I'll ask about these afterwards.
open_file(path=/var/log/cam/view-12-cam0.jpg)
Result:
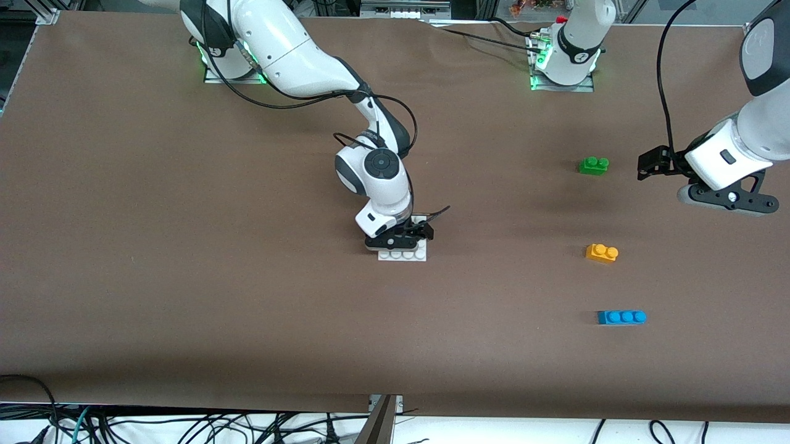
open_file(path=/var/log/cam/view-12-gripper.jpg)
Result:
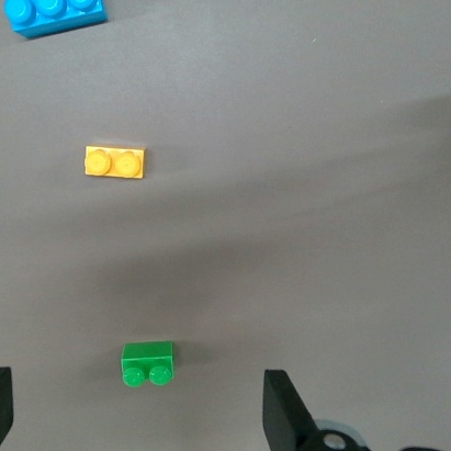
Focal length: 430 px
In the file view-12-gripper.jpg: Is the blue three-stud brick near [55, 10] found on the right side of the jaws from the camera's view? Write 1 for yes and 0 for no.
0
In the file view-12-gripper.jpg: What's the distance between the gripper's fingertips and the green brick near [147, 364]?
Approx. 37.0 centimetres.
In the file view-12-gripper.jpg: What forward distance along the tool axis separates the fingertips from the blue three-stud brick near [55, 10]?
Approx. 26.8 centimetres.
